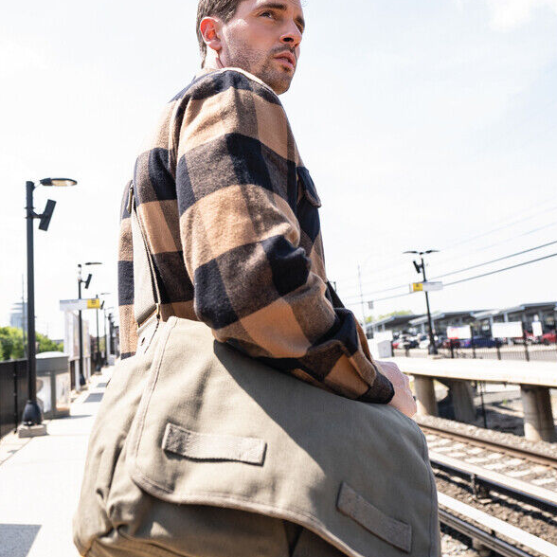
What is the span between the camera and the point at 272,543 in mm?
887

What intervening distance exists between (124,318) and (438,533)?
102 centimetres

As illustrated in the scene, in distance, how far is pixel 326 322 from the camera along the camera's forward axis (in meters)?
1.01

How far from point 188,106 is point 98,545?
2.84ft

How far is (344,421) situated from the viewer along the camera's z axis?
3.28ft

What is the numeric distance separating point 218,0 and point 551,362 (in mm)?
23438

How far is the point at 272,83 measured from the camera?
1442 millimetres

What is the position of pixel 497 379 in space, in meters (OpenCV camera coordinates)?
(6.56, 3.02, 16.10)

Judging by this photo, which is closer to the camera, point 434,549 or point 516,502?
point 434,549

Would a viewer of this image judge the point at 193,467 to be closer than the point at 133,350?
Yes

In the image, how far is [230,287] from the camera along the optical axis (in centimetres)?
96

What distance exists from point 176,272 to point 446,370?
19853 mm

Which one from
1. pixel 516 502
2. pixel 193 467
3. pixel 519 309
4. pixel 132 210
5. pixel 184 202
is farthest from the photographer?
pixel 519 309

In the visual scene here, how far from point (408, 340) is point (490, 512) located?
6167cm

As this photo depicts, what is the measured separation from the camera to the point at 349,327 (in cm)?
103

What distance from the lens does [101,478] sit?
2.94 ft

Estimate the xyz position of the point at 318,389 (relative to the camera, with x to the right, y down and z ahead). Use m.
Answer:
(0.08, 0.21, 1.02)

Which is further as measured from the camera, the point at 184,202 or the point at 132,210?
the point at 132,210

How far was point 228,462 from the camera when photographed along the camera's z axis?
0.89 m

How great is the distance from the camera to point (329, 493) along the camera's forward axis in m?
0.91

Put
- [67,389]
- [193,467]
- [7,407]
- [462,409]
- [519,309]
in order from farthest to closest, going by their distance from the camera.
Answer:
[519,309], [462,409], [67,389], [7,407], [193,467]

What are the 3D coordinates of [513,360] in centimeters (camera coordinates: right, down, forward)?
(1123, 392, 2568)

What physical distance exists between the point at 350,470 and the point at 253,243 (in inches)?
17.4
